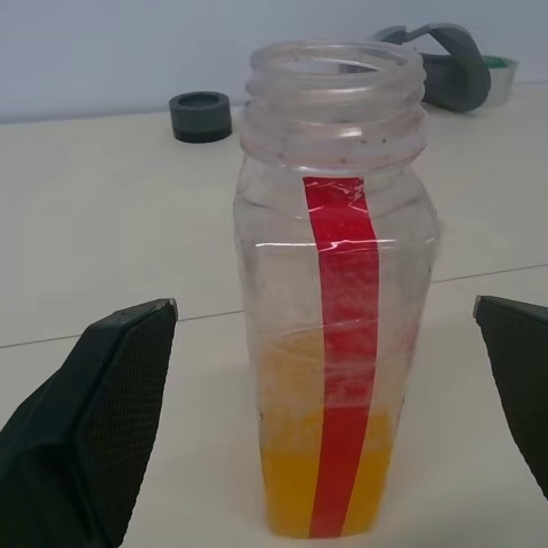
Please report the distance between the lens and the red stripe label seen at column 345, row 239. Give it in cm. No need to be exact. Just the number. 9
Grasp planning: width of the cap seen at column 201, row 113? Give it in cm. No need to be exact. Just the number. 6
How far does the camera sit from the cap seen at column 201, row 113? Give it in cm. No need to be exact. Just the number. 44
For the log: distance between the red stripe label seen at column 345, row 239 and the cap seen at column 201, row 113? Give it in cm. No need to be exact. Just the number. 39
